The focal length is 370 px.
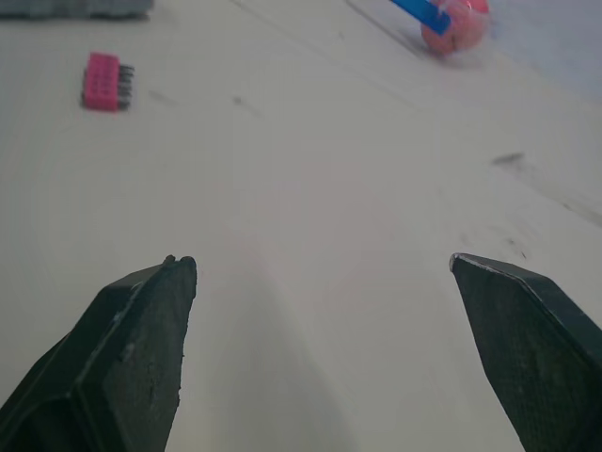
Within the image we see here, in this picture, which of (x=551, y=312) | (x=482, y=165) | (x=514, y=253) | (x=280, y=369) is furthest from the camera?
(x=482, y=165)

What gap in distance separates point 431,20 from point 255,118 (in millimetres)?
309

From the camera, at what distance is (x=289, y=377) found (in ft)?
0.45

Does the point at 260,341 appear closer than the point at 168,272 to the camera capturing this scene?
No

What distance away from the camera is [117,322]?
62mm

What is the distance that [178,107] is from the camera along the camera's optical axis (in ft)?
0.74

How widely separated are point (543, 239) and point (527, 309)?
9.33 inches

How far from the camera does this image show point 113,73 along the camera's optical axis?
21.3 cm

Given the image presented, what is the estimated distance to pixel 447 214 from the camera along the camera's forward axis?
0.25 meters

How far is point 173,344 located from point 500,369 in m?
0.07

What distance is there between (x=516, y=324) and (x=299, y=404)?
0.283 ft

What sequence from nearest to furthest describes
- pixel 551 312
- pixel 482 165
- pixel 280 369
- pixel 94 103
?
pixel 551 312
pixel 280 369
pixel 94 103
pixel 482 165

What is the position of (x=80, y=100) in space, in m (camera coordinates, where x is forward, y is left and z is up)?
(0.202, 0.123, 0.069)

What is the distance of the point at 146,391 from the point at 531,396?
0.07m

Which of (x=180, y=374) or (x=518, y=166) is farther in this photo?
(x=518, y=166)

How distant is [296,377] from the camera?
0.457ft

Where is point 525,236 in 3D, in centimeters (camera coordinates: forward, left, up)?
(26.2, -15.8, -0.8)

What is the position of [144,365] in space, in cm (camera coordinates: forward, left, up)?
(6.5, 2.8, -2.4)

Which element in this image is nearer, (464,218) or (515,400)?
(515,400)

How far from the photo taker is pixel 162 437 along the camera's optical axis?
71mm

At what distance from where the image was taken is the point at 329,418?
0.434ft

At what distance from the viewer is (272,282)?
0.542 feet

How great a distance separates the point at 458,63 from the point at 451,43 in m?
0.03
